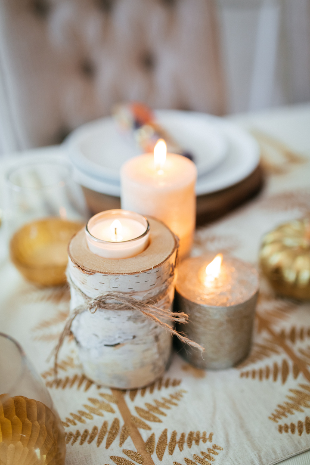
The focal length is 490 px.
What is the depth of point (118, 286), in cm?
36.4
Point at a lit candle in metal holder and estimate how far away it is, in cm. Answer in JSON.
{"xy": [217, 308], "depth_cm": 39.9}
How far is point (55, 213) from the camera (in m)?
0.526
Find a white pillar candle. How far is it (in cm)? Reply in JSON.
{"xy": [162, 191], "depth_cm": 42.6}
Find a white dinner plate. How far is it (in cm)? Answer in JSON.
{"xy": [215, 177], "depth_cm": 64.1}
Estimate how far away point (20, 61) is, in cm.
89.5
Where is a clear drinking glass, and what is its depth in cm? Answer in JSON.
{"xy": [42, 216], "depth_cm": 52.6}
